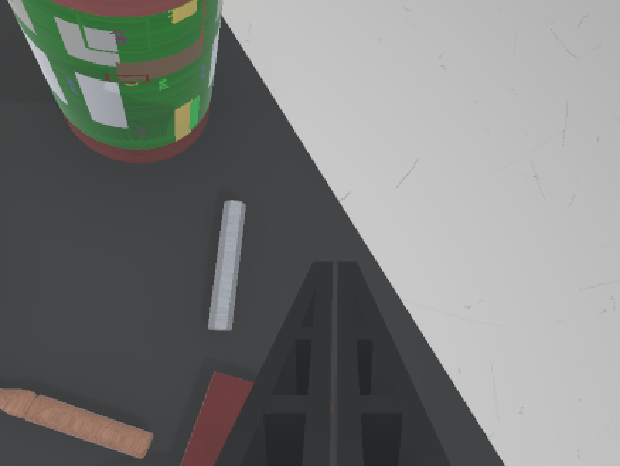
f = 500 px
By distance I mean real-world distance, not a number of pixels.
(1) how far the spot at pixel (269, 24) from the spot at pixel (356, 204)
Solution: The 3D distance between the spot at pixel (269, 24) and the spot at pixel (356, 204) comes to 9.7 cm.
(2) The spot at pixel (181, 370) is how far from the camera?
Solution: Measured from the camera, the spot at pixel (181, 370) is 19.7 cm away.
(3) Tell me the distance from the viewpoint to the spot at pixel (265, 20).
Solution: In camera coordinates, the spot at pixel (265, 20) has a depth of 24.0 cm.
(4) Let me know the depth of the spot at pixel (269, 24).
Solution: The camera's distance to the spot at pixel (269, 24) comes out to 24.0 cm.
